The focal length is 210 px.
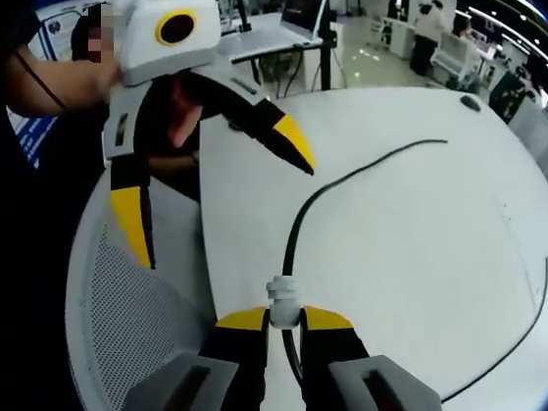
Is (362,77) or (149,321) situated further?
(362,77)

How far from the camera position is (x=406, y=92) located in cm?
48.7

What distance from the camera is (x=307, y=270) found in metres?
0.258

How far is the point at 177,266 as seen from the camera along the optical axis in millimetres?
262

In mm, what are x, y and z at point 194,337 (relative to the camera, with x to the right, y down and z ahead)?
(-107, 177, 222)

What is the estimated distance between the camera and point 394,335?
0.628 feet

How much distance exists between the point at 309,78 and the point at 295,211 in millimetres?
1919

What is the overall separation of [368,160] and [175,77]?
332 millimetres

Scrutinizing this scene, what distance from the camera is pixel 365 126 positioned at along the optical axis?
401 millimetres

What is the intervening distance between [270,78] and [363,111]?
2.006 meters

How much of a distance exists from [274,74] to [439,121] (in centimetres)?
209.1

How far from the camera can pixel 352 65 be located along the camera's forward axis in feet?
7.375

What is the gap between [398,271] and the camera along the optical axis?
0.237 metres

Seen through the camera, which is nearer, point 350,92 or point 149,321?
point 149,321

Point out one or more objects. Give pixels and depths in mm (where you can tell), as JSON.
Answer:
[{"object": "cable", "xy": [297, 219]}, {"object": "gland", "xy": [284, 298], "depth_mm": 110}]

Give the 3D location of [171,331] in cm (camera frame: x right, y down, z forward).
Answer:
(-13.3, 16.0, 20.6)

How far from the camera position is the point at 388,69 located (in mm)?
2170

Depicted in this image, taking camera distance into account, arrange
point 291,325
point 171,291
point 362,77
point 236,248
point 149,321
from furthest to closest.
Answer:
point 362,77 → point 236,248 → point 171,291 → point 149,321 → point 291,325
